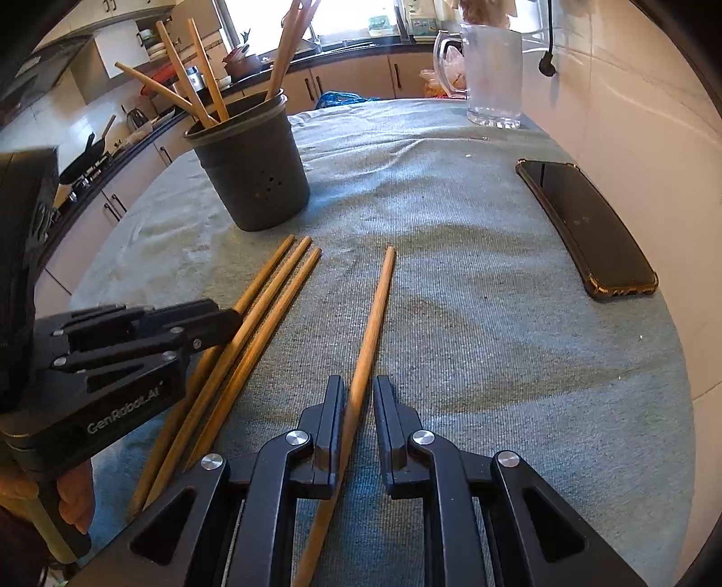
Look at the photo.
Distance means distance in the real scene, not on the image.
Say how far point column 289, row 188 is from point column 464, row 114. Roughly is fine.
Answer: 12 inches
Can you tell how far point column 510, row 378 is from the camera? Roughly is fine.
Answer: 5 inches
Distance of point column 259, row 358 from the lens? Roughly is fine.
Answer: 6 inches
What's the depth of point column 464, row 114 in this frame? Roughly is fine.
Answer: 12 inches
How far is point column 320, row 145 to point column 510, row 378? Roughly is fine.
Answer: 12 inches
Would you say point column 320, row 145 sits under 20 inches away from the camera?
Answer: yes
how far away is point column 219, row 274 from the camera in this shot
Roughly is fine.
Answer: 8 inches
